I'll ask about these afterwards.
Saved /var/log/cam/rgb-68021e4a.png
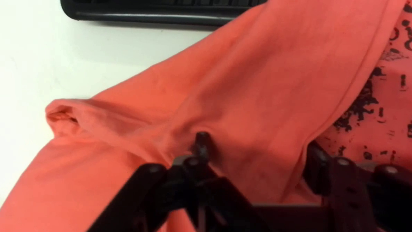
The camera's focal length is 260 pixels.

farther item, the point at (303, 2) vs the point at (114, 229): point at (303, 2)
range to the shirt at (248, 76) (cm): 16.2
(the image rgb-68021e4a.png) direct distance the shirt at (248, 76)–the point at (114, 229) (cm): 11.6
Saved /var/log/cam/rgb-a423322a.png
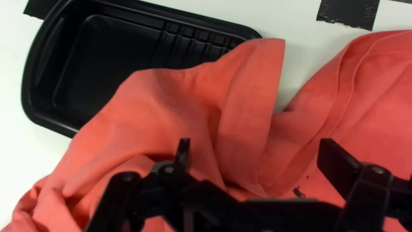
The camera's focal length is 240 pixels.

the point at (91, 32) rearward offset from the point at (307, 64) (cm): 5.5
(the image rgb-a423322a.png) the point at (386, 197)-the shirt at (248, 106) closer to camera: point at (386, 197)
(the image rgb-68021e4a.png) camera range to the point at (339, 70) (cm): 15.8
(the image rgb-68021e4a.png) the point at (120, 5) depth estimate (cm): 22.7
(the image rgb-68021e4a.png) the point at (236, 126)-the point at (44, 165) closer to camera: point at (236, 126)
